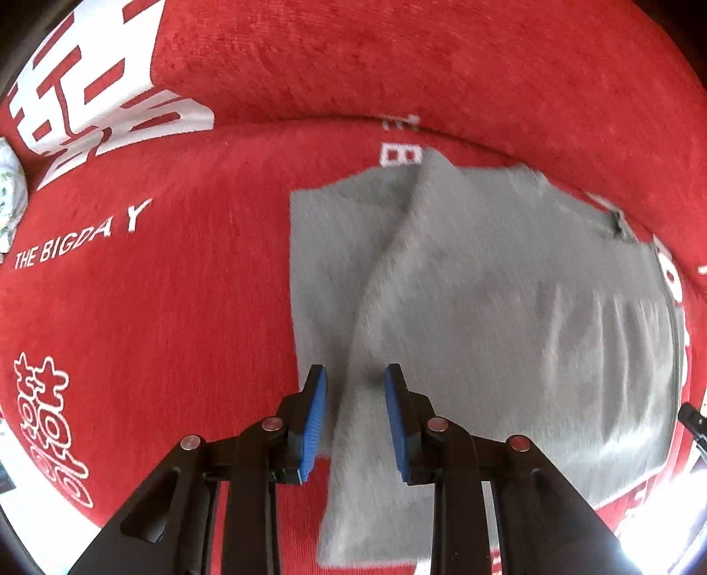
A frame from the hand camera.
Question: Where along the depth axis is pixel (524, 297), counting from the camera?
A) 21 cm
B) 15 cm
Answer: B

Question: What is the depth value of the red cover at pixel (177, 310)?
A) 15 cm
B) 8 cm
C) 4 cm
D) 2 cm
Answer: A

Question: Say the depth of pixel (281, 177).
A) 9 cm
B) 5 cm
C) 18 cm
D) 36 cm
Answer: C

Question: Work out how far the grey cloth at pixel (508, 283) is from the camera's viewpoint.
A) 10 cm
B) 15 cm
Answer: B

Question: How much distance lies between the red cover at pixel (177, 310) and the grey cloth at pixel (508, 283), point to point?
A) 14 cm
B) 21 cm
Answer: B

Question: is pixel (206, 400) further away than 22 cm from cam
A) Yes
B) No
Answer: B

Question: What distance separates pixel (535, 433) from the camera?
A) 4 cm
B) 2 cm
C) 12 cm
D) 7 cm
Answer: C

